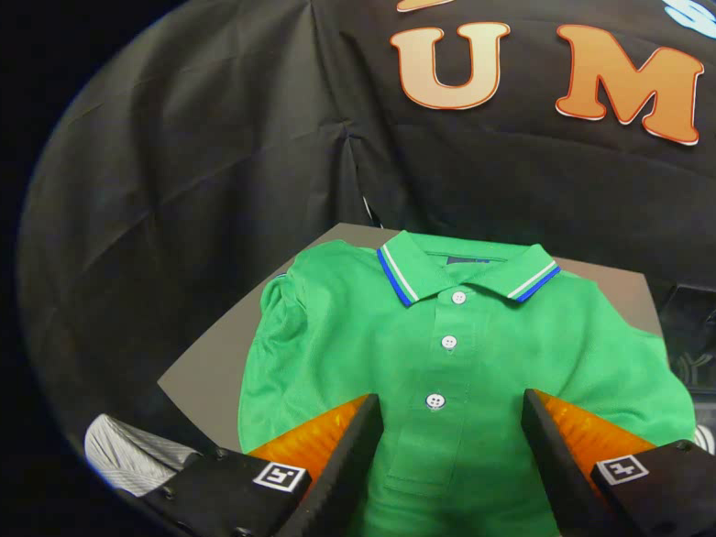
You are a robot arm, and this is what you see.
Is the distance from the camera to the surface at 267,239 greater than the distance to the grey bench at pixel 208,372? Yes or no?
yes
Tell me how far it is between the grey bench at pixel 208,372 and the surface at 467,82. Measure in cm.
87.8 cm
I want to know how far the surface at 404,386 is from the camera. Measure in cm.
15.1 cm
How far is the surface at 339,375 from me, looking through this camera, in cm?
16.9 cm
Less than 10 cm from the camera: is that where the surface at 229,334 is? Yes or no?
no
